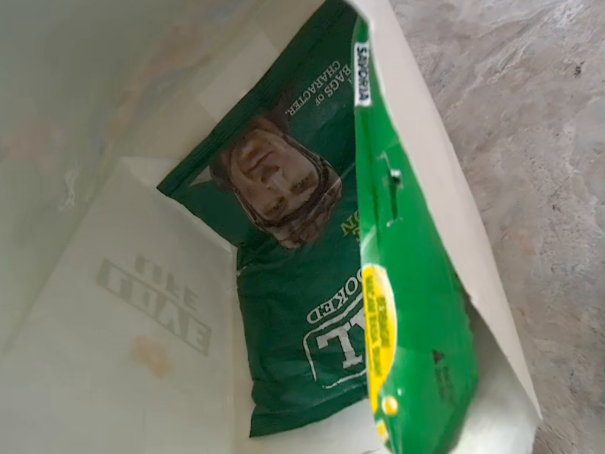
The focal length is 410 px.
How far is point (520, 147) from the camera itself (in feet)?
0.824

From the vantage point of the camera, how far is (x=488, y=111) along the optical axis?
0.279 metres

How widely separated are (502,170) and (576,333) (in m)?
0.109

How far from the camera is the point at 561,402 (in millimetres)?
177

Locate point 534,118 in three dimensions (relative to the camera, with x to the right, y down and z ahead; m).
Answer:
(0.152, -0.066, 0.253)

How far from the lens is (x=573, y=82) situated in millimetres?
246

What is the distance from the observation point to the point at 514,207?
237 millimetres

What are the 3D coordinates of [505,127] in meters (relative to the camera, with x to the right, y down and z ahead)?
(0.137, -0.063, 0.265)

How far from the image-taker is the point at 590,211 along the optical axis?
0.676 feet

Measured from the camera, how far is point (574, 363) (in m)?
0.180

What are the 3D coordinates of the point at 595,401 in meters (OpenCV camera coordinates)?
(0.142, 0.079, 0.167)

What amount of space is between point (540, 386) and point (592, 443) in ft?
0.110

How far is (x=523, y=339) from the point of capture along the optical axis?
0.660 feet

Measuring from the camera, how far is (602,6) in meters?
0.254
